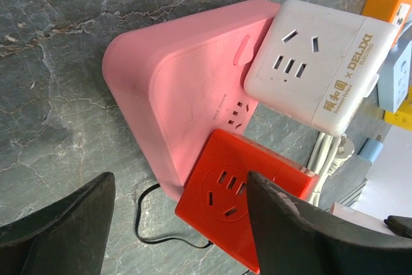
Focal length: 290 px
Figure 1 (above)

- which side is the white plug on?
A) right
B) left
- A) right
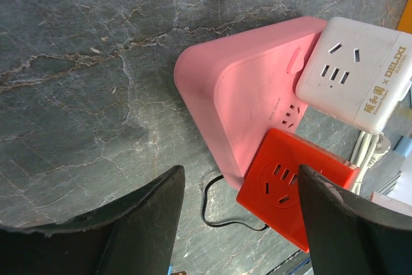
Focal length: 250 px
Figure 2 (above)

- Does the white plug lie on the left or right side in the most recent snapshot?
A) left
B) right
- B) right
